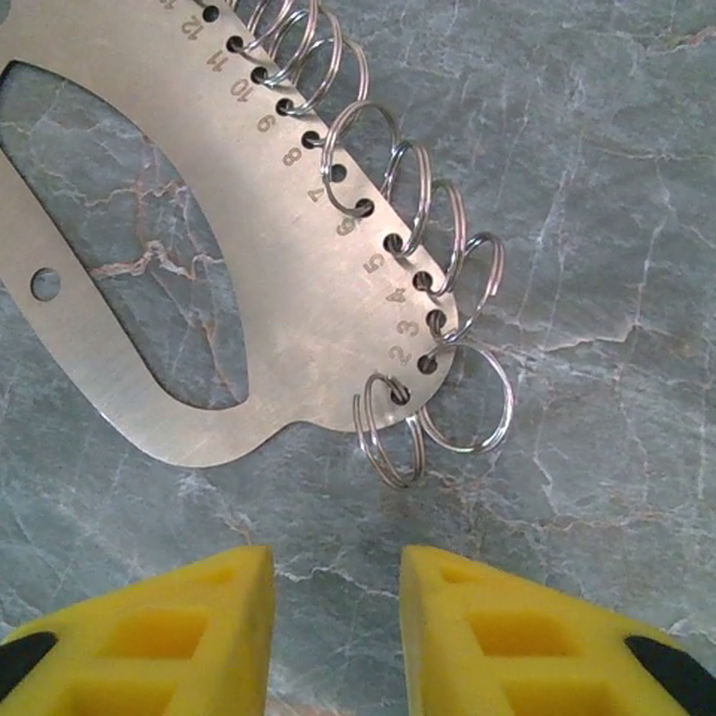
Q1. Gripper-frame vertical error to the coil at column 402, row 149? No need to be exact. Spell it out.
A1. Up fifty-seven millimetres

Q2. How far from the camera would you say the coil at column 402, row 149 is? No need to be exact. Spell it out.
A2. One hundred twenty-seven millimetres

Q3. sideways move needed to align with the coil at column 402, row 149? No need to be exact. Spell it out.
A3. Right fourteen millimetres

